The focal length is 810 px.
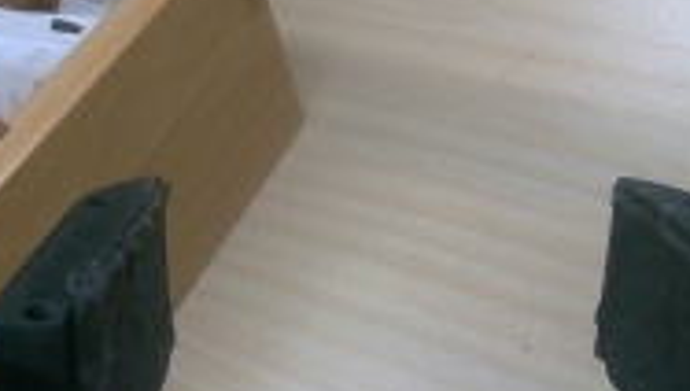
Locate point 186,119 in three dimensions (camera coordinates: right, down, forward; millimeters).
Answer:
(-40, -19, 200)

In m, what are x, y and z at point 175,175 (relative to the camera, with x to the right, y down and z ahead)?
(-0.043, -0.005, 0.202)

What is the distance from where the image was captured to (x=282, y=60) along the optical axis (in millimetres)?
232

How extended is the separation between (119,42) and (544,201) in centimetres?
11.9

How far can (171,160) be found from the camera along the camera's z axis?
0.199 metres

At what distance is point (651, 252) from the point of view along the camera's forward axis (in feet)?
0.291

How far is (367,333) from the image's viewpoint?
0.205 meters

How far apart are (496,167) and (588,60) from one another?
0.167ft

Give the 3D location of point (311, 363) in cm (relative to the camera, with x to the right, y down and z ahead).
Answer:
(-0.9, 4.2, 20.2)

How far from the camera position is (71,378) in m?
0.068

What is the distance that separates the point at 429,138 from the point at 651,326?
0.514 ft

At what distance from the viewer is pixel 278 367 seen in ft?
0.665

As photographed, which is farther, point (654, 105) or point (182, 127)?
point (654, 105)

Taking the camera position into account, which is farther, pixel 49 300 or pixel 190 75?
pixel 190 75

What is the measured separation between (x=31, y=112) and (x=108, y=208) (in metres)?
0.088

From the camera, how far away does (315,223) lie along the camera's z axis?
9.02 inches

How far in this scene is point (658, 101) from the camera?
0.235 metres

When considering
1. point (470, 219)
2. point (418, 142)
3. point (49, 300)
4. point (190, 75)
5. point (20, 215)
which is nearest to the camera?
point (49, 300)

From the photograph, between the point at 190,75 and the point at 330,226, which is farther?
the point at 330,226

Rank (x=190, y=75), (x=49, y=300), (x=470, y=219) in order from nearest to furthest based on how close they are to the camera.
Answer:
(x=49, y=300) → (x=190, y=75) → (x=470, y=219)

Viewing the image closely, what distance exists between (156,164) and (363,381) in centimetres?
7.3

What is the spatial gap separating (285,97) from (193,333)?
74mm

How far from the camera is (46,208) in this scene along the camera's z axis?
16.6cm
